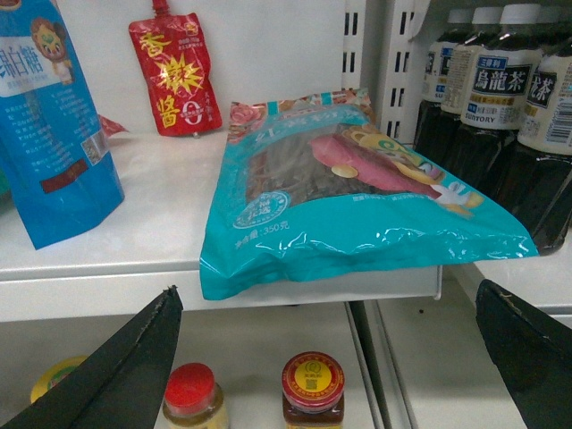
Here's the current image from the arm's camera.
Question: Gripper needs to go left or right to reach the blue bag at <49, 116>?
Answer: left

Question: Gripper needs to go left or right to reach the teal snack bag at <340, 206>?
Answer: right

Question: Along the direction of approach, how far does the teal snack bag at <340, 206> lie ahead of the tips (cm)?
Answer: 13.1 centimeters

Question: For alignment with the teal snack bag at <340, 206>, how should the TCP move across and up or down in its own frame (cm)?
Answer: right 2.2 centimeters / down 3.9 centimeters

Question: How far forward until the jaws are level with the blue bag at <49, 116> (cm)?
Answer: 18.6 centimeters

